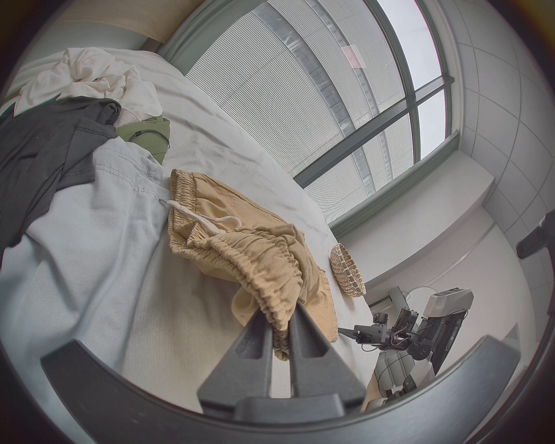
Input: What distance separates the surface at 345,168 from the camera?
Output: Maybe 144 centimetres.
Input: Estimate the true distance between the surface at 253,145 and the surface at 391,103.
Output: It comes to 149 centimetres.
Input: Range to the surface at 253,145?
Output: About 82 centimetres from the camera.
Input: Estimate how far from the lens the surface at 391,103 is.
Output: It's 101 centimetres away.
